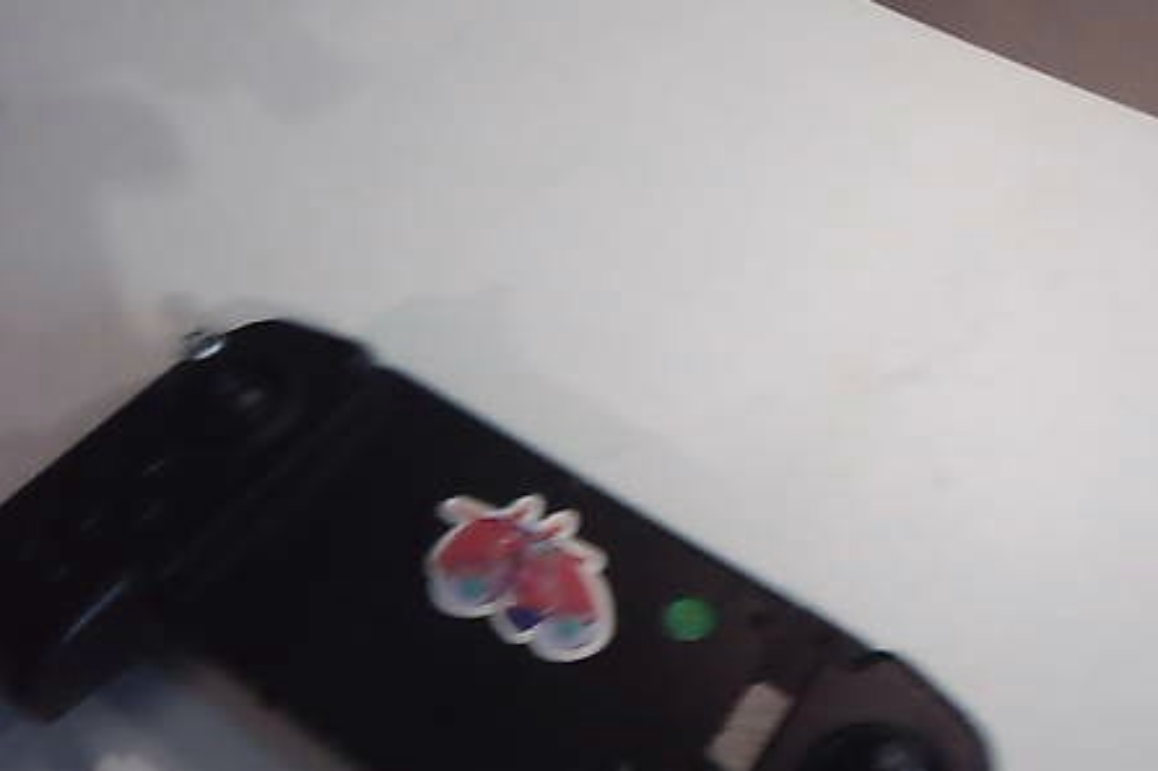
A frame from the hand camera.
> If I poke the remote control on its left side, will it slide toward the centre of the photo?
yes
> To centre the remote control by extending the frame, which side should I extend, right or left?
left
